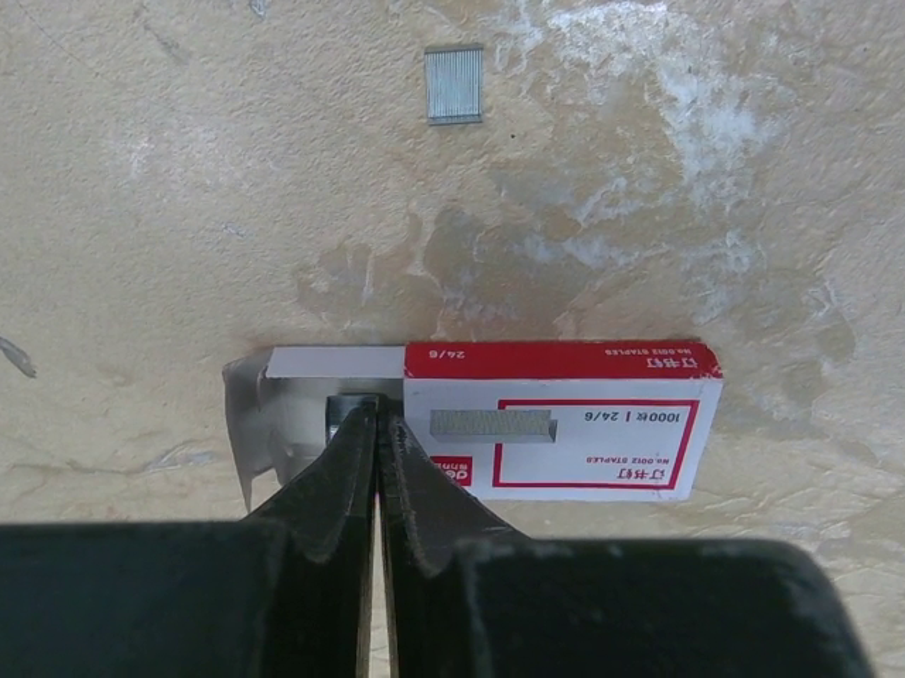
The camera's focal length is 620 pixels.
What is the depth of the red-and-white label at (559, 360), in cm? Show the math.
Real size: about 6.8 cm
Edge pixels: (405, 361), (716, 359)
Size in the image = sqrt((716 - 405)^2 + (361 - 359)^2) = 311 px
Depth = focal length * real size / size in the image = 620 * 6.8 / 311 = 13.6 cm
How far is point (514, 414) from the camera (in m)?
0.135
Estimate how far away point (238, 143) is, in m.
0.123
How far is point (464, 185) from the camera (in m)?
0.124
